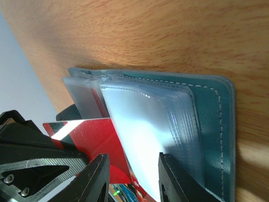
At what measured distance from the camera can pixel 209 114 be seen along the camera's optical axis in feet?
0.208

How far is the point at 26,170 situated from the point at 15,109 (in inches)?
20.65

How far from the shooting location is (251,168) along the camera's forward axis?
6.3 centimetres

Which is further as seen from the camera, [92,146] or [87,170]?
[92,146]

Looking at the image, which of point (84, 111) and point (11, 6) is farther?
point (11, 6)

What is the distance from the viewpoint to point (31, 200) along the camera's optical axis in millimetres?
152

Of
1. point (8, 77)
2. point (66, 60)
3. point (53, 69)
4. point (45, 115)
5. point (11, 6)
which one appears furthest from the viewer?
point (45, 115)

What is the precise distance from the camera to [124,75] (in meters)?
0.098

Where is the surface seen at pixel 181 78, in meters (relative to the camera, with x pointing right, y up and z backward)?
(0.018, 0.009, -0.067)

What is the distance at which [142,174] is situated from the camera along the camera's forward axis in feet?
0.437

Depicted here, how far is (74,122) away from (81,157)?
0.032 m

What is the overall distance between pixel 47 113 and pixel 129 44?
2.127 ft

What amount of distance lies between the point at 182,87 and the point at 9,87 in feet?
2.105

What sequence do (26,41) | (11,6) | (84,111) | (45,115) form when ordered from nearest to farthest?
(84,111) → (11,6) → (26,41) → (45,115)

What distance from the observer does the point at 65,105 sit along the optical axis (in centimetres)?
35.9

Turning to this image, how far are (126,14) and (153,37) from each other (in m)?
0.017

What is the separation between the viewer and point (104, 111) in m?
0.129

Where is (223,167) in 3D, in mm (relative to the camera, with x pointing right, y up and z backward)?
(36, -27, -70)

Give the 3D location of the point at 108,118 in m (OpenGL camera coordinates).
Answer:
(-0.019, -0.012, -0.121)

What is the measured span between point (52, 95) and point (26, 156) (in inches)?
13.33

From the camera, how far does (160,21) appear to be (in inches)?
2.48

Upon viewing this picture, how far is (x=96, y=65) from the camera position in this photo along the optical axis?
0.419 feet
